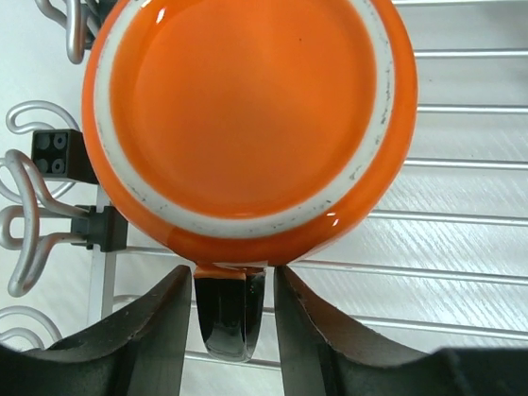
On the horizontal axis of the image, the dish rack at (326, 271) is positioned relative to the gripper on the right.
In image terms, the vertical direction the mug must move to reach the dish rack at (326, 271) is down.
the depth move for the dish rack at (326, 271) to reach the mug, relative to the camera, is closer
